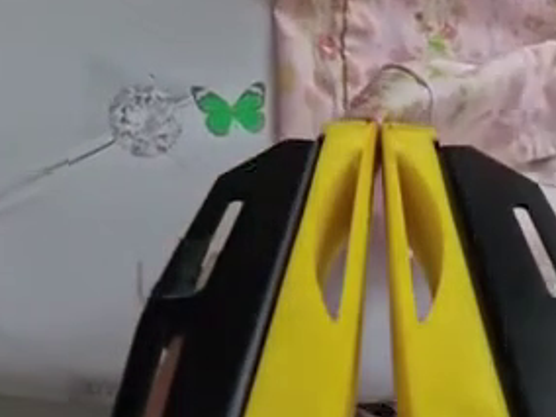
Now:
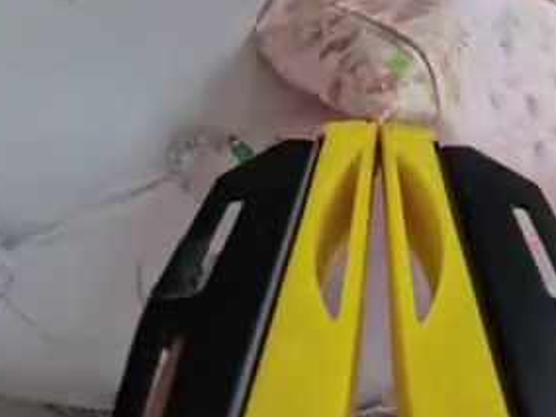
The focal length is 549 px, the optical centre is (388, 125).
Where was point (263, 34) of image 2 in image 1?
out of view
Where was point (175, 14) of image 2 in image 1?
out of view
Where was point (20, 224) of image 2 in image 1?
out of view
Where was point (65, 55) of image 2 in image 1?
out of view
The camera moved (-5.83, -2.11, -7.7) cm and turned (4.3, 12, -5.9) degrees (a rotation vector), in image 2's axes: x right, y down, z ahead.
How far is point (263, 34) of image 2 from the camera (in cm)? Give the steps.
In image 1: out of view, so can't triangulate
Estimated depth ~ 35.7 cm
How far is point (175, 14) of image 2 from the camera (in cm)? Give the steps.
In image 1: out of view, so can't triangulate
Estimated depth ~ 31.3 cm
